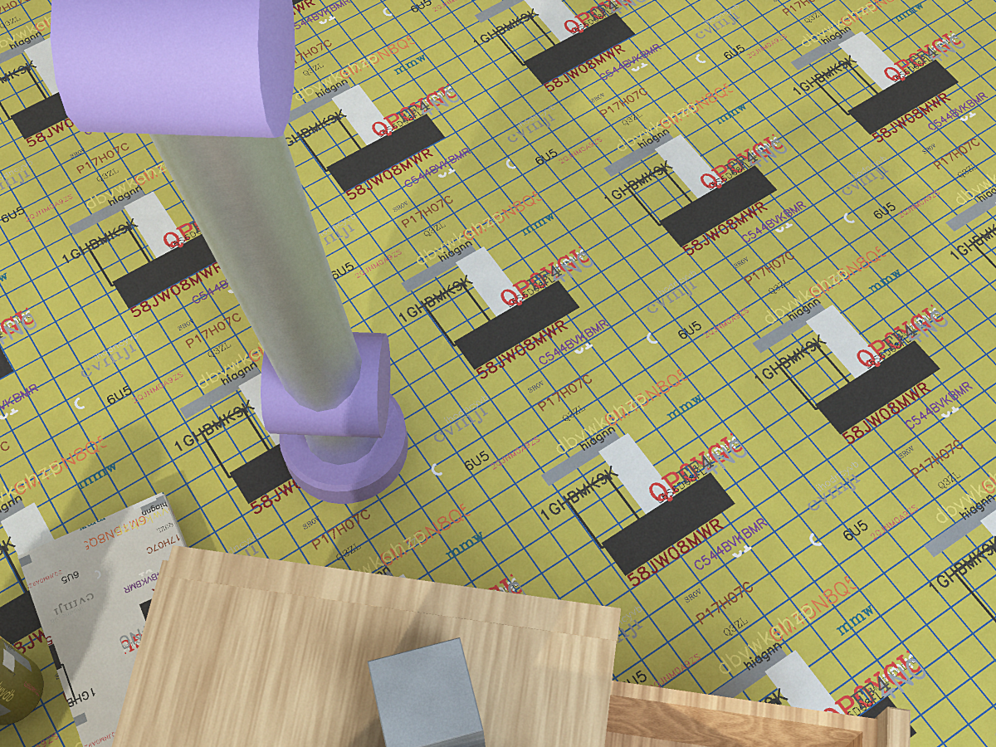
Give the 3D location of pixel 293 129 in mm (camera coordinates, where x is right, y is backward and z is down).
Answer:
(-191, -1244, -228)

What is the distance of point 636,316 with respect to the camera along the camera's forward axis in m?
1.15

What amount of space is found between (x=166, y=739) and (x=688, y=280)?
0.64 meters

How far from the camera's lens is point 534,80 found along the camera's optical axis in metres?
1.26

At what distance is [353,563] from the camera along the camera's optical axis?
1.05 m

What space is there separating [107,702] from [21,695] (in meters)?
0.06

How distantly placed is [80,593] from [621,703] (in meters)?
0.48

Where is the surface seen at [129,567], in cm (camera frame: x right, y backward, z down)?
(-28.7, -103.6, 15.1)

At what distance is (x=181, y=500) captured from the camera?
1080 mm

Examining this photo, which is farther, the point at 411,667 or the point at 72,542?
the point at 72,542

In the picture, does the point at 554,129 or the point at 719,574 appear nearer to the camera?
the point at 719,574

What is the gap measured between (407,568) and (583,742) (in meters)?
0.38

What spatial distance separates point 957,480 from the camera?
1.08m

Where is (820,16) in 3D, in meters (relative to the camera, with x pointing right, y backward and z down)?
(0.314, -1.294, -0.347)

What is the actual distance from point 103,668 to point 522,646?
0.43m

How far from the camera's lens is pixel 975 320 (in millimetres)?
1142

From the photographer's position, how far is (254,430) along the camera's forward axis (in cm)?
110.7

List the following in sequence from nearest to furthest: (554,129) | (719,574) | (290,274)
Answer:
1. (290,274)
2. (719,574)
3. (554,129)

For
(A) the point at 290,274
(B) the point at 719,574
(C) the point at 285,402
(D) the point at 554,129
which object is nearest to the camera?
(A) the point at 290,274

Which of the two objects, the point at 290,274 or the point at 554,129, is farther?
the point at 554,129

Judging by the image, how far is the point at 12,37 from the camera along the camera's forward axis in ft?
4.26

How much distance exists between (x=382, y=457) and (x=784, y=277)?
0.39 m

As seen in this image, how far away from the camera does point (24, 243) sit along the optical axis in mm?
1192
